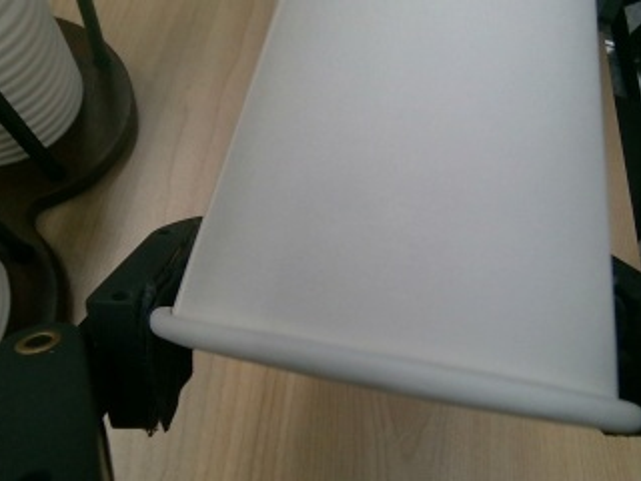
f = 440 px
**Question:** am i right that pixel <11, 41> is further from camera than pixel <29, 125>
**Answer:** no

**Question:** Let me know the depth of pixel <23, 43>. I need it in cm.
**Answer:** 15cm

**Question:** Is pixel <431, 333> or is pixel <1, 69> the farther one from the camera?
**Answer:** pixel <1, 69>

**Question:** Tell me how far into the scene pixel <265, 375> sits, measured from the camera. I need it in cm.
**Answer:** 18cm

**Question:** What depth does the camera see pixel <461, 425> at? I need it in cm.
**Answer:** 19cm

